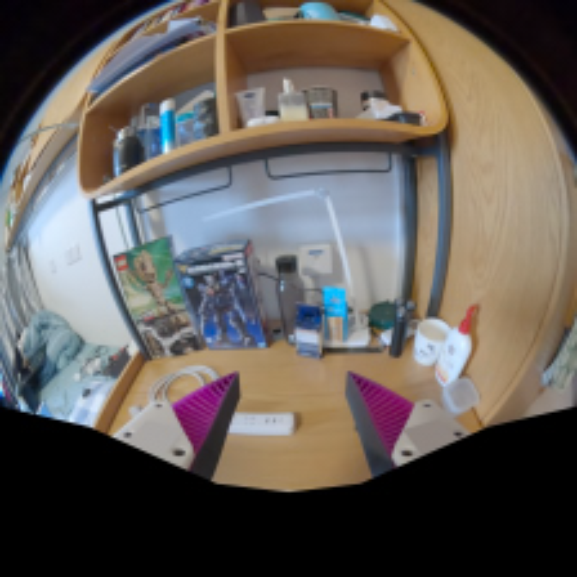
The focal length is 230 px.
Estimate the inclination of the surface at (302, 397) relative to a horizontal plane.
0°

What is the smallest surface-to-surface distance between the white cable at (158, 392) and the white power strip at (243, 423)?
15.6 cm

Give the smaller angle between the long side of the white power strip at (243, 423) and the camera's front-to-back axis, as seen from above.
85°

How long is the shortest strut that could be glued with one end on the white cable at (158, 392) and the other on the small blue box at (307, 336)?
22.2 cm

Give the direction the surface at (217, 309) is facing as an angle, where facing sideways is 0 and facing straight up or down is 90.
3°

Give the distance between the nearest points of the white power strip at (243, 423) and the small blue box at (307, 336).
19.3 cm

